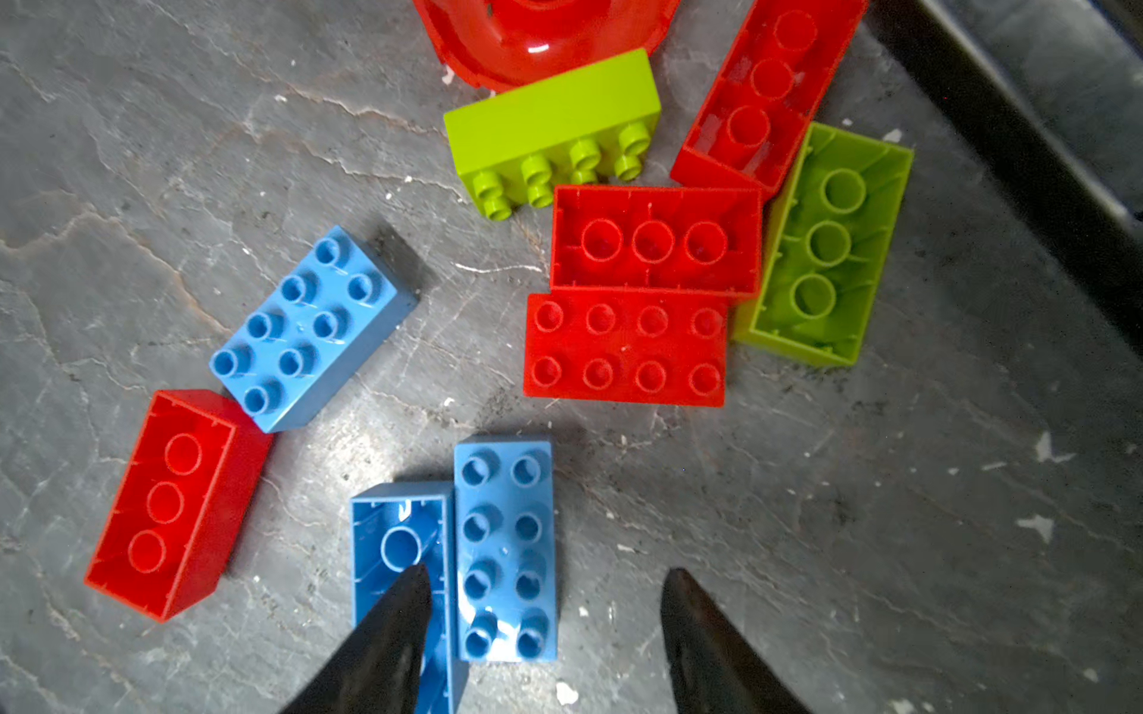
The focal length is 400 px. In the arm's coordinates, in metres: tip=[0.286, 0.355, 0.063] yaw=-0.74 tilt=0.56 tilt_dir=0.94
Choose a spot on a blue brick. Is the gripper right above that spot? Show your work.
Blue brick: pixel (402, 514)
Going straight down, the gripper lands at: (550, 538)
Offset right in the image ≈ -0.050 m
Offset up in the image ≈ 0.004 m
Image right, in the arm's axes = (cos(yaw), sin(yaw)) = (cos(-0.74), sin(-0.74)) = (0.738, -0.674)
Image up, in the arm's axes = (-sin(yaw), cos(yaw)) = (0.674, 0.738)
Move = offset right × image right + offset up × image up = -0.050 × (0.738, -0.674) + 0.004 × (0.674, 0.738) = (-0.034, 0.037) m
Target = tip + move = (0.286, 0.355) + (-0.034, 0.037) = (0.252, 0.392) m
Distance to move = √((-0.034)² + 0.037²) = 0.050 m
Lined up (within 0.02 m)? 0.050 ≥ 0.02, so no
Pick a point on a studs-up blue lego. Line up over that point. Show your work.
Studs-up blue lego: pixel (339, 303)
Going straight down, the gripper lands at: (550, 538)
Offset right in the image ≈ -0.070 m
Offset up in the image ≈ 0.071 m
Image right, in the arm's axes = (cos(yaw), sin(yaw)) = (cos(-0.74), sin(-0.74)) = (0.738, -0.674)
Image up, in the arm's axes = (-sin(yaw), cos(yaw)) = (0.674, 0.738)
Move = offset right × image right + offset up × image up = -0.070 × (0.738, -0.674) + 0.071 × (0.674, 0.738) = (-0.004, 0.100) m
Target = tip + move = (0.286, 0.355) + (-0.004, 0.100) = (0.282, 0.455) m
Distance to move = √((-0.004)² + 0.100²) = 0.100 m
Already lined up (within 0.02 m)? 0.100 ≥ 0.02, so no
